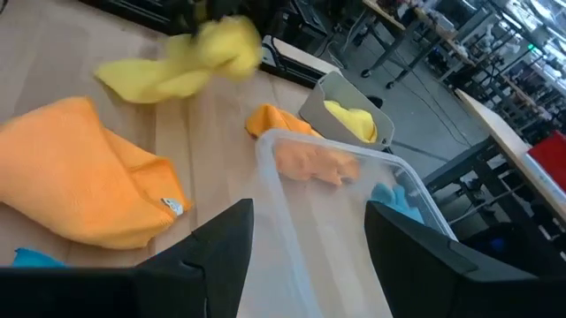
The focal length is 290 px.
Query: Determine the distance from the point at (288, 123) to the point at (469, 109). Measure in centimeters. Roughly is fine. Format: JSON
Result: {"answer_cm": 192}
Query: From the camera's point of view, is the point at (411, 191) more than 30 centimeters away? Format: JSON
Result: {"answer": true}
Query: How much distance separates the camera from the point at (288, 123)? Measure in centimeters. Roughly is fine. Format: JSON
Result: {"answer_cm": 46}
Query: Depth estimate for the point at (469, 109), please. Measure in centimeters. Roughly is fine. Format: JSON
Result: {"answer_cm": 191}
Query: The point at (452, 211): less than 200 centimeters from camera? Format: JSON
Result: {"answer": false}
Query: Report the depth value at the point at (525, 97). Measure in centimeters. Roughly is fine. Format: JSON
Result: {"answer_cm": 463}
